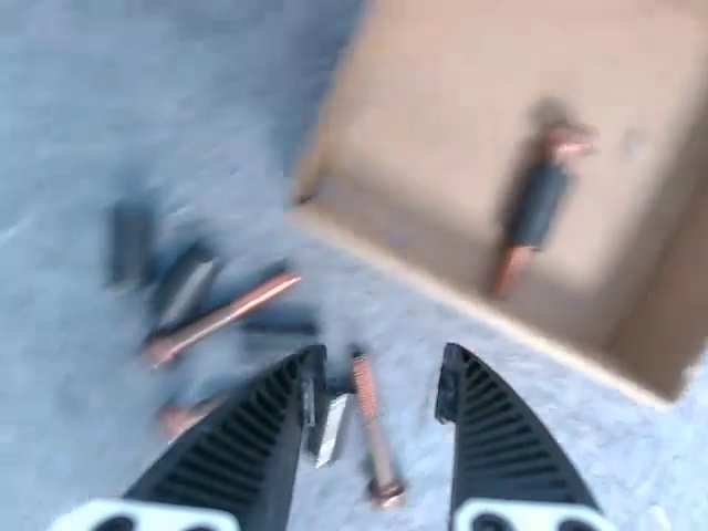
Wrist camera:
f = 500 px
Let me know the depth of the spot at 579,125.
=> 207 millimetres.
Compute the depth of the spot at 7,173 in camera coordinates.
=> 207 millimetres.
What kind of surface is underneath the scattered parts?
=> They lie on a mottled blue-grey surface.
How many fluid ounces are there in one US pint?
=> There are 16 US fluid ounces in one US pint.
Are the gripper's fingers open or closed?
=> The gripper's fingers are open, with a gap between them.
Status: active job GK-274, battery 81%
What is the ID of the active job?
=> GK-274
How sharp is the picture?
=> Blurry overall
